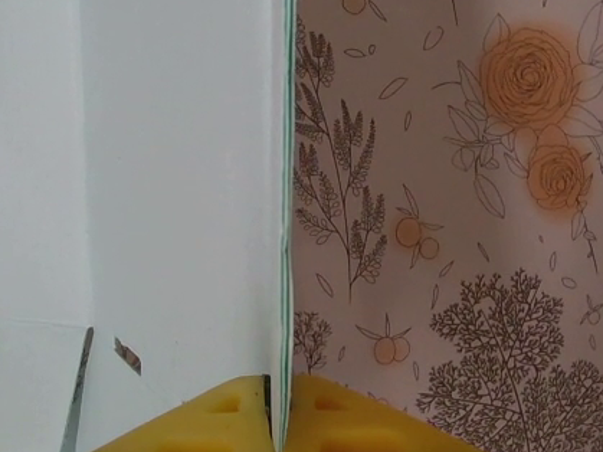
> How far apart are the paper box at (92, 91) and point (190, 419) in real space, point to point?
13 centimetres
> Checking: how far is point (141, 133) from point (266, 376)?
9 centimetres
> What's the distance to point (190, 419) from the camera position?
8 centimetres
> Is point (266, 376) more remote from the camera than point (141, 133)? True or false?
false
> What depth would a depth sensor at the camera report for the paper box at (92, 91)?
17 centimetres
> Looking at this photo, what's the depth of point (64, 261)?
19 centimetres
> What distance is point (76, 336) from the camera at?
19 centimetres
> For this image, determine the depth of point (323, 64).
20 centimetres
